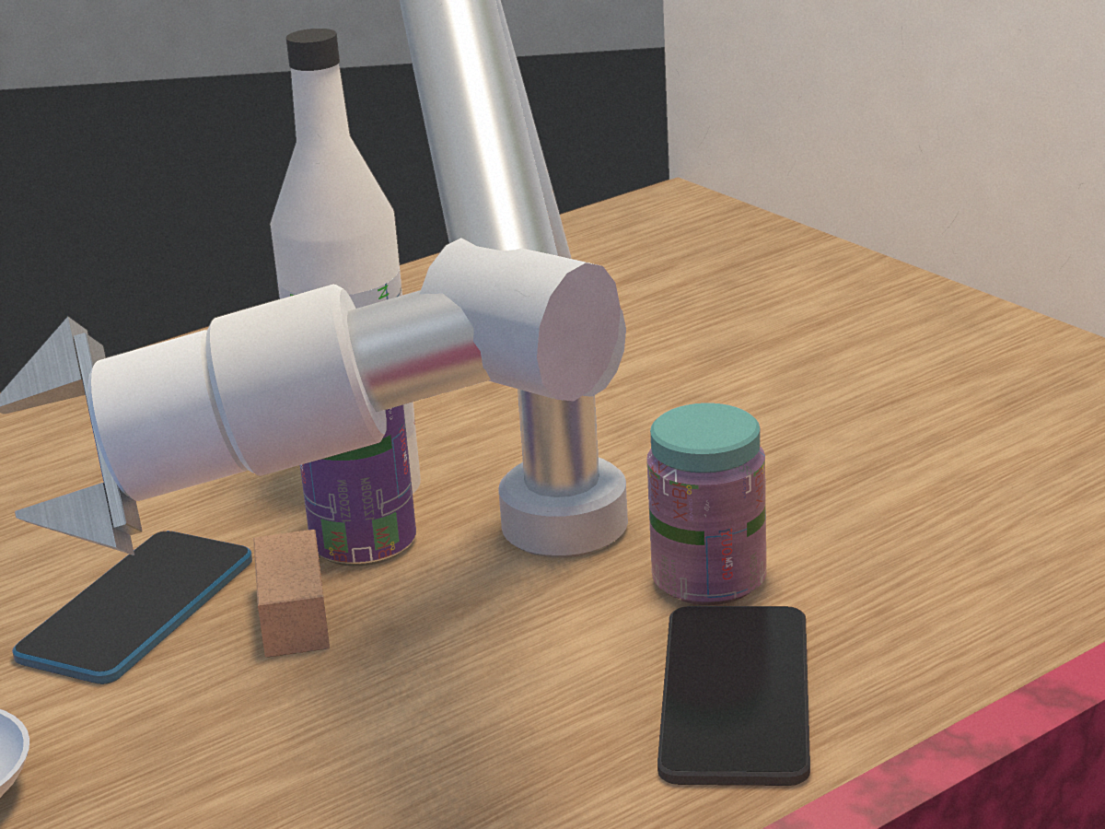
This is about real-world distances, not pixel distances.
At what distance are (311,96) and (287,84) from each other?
3205 millimetres

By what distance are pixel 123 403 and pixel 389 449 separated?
1.193 feet

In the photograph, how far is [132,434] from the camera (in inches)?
33.46

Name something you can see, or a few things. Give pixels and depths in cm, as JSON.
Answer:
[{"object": "box", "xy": [290, 593], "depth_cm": 113.8}, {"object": "phone", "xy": [735, 697], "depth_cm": 106.9}]

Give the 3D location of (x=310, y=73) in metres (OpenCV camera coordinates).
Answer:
(-0.142, -0.200, 1.189)

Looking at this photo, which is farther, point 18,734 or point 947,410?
point 947,410

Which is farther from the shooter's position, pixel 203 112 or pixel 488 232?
pixel 203 112

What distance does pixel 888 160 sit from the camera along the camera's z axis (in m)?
1.589

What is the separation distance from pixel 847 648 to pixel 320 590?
0.296m

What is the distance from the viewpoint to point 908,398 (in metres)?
1.392

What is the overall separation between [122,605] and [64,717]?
10.2 centimetres

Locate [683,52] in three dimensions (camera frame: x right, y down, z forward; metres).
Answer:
(0.114, -0.313, 1.756)

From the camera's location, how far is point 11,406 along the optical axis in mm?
888

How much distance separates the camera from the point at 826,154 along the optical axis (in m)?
1.646

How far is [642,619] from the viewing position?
1.159m

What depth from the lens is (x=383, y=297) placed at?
124.1 cm

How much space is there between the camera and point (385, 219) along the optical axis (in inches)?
48.41
